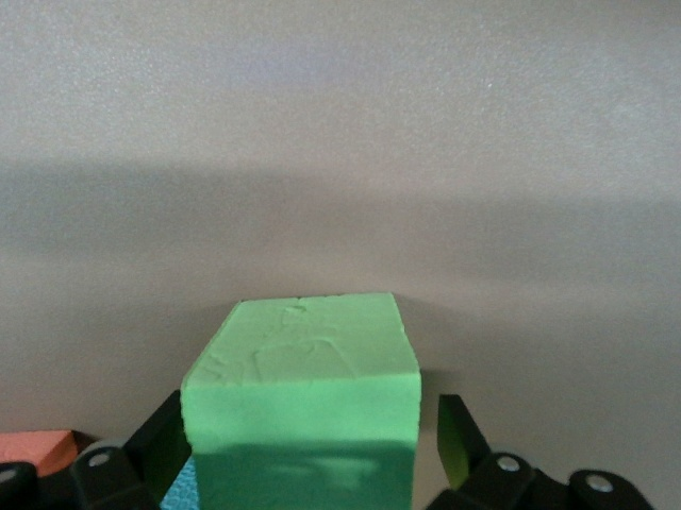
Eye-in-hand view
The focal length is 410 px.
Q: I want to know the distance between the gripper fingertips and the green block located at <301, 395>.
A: 68 mm
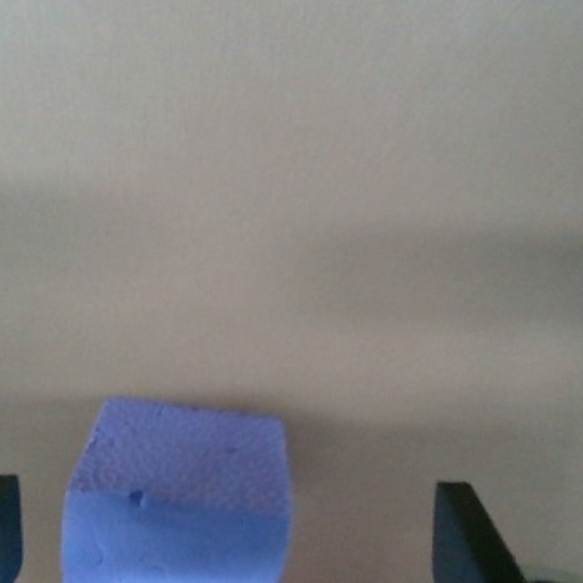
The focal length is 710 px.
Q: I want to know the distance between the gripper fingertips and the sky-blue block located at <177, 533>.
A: 22 mm
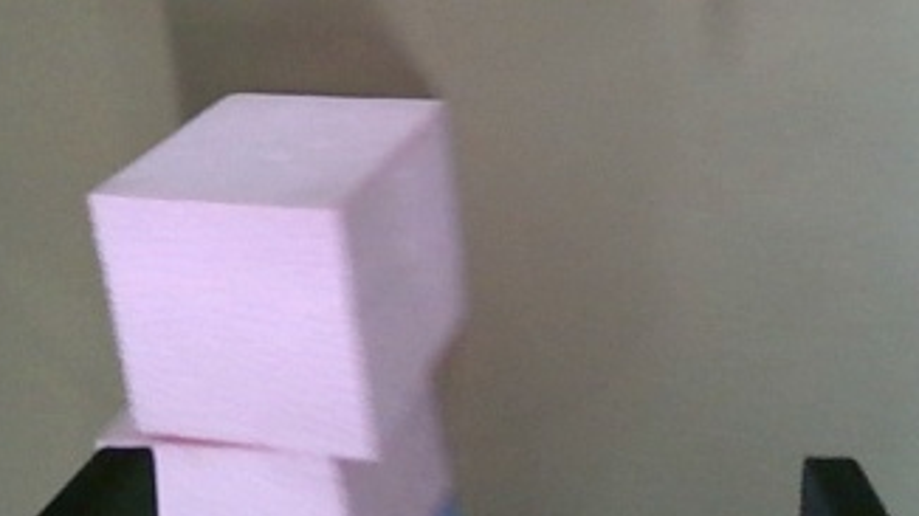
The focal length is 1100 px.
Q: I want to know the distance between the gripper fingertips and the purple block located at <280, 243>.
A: 77 mm
